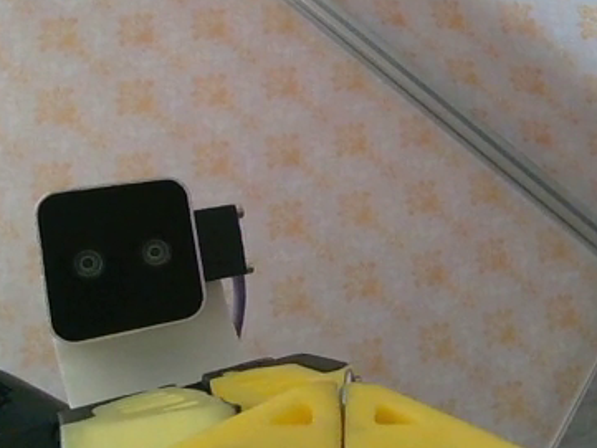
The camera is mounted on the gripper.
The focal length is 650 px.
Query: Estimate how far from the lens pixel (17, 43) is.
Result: Approx. 81.1 centimeters.
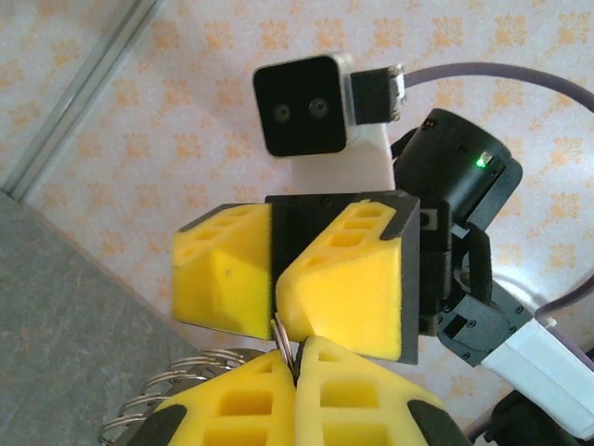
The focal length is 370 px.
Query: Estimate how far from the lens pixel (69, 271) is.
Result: Approx. 62.3 centimeters.
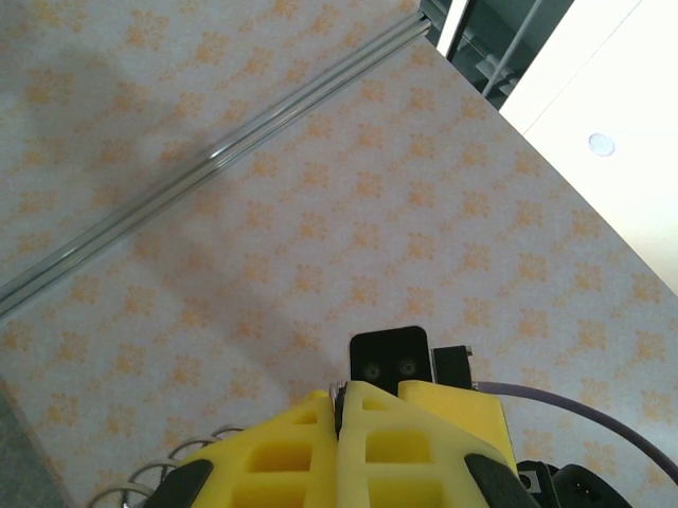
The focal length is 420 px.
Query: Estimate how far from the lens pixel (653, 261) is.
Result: Approx. 214.1 centimeters.
